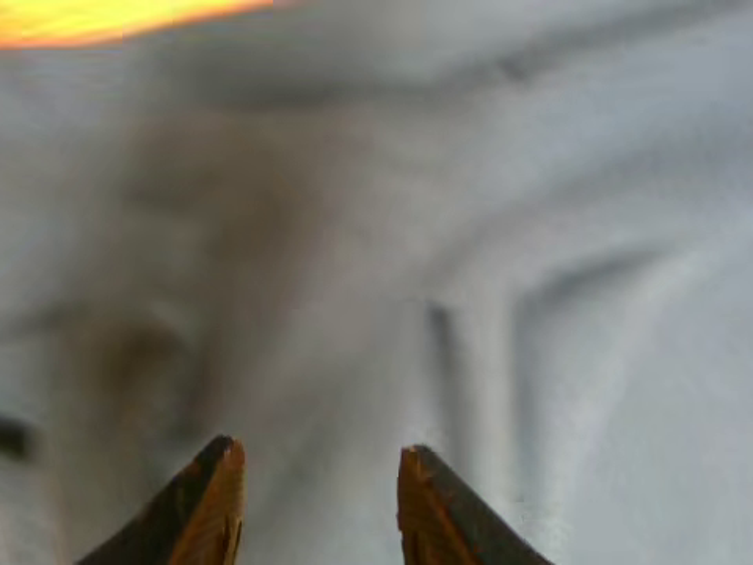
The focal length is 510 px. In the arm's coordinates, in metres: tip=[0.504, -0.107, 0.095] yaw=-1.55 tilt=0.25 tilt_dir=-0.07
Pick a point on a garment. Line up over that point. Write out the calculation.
Garment: pixel (254, 181)
Going straight down, the gripper lands at: (317, 320)
Gap right in the image ≈ -0.022 m
Gap up in the image ≈ 0.050 m
Image right, in the arm's axes = (cos(yaw), sin(yaw)) = (cos(-1.55), sin(-1.55)) = (0.021, -1.000)
Image up, in the arm's axes = (-sin(yaw), cos(yaw)) = (1.000, 0.021)
Move = gap right · image right + gap up · image up = -0.022 · (0.021, -1.000) + 0.050 · (1.000, 0.021) = (0.050, 0.023) m
Goal = tip + move = (0.504, -0.107) + (0.050, 0.023) = (0.554, -0.084) m
Distance to move = √(0.050² + 0.023²) = 0.055 m
Lined up before the move (within 0.02 m)? 0.055 ≥ 0.02, so no
